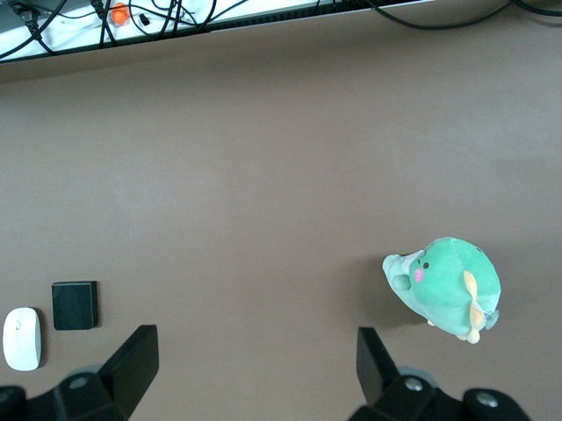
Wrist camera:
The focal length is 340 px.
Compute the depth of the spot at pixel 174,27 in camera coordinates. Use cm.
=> That's 59.6 cm.
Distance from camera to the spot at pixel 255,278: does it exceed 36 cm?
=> Yes.
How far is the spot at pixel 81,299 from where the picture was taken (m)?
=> Roughly 0.594 m.
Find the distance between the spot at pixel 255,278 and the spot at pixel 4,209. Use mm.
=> I'd say 477 mm.
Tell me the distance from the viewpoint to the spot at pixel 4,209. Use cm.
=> Maybe 61.5 cm.
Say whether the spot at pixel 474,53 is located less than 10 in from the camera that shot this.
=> No.
